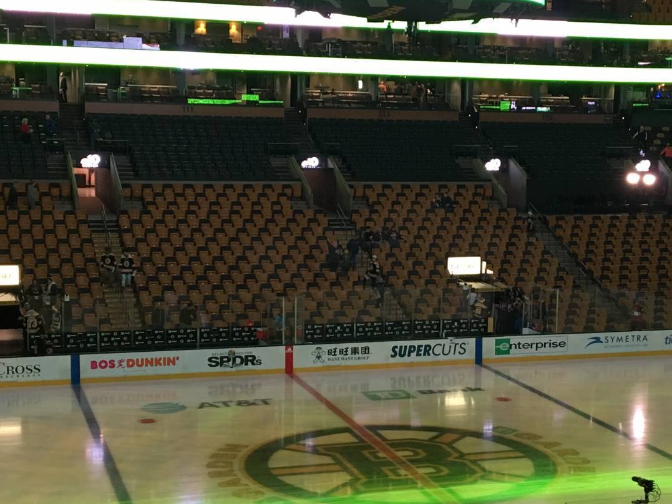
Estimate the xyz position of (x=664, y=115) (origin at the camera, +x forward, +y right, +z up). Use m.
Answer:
(40.06, 11.85, 4.93)

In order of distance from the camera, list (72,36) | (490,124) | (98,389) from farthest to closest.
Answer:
1. (490,124)
2. (72,36)
3. (98,389)

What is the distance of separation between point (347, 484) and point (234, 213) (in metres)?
14.9

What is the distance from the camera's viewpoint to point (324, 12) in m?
15.4

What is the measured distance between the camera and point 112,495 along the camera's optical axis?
16.5 meters

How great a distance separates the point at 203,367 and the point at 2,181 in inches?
337

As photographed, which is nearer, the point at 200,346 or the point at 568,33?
the point at 200,346

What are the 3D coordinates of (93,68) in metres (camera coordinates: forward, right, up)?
(37.25, -7.78, 5.89)

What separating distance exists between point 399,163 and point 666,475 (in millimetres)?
19232

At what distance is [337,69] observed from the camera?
3282cm

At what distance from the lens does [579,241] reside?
33015mm

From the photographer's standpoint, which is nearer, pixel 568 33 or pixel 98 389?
pixel 98 389

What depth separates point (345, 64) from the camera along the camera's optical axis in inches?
1287

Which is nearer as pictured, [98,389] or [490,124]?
[98,389]

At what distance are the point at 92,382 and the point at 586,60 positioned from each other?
19.9 meters

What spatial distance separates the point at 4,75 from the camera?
36792mm

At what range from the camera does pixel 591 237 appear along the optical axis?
33.2 meters

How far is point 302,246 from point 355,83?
1134 cm

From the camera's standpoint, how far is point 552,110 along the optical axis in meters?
40.8

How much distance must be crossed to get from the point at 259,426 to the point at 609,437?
648cm

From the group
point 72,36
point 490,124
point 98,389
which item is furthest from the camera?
point 490,124

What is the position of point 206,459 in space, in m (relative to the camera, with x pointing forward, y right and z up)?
(18.71, -2.14, -3.45)

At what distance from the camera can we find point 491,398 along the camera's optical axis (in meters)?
23.7
